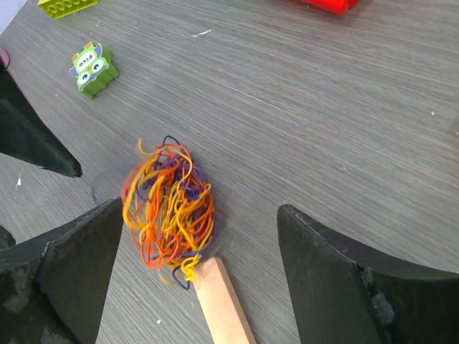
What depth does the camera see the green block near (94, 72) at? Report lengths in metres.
approx. 0.373 metres

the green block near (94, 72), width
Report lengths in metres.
approx. 0.055 metres

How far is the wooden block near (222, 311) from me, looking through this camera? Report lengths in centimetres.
approx. 22.1 centimetres

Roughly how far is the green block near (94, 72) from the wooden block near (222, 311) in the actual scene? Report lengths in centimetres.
approx. 30.5 centimetres

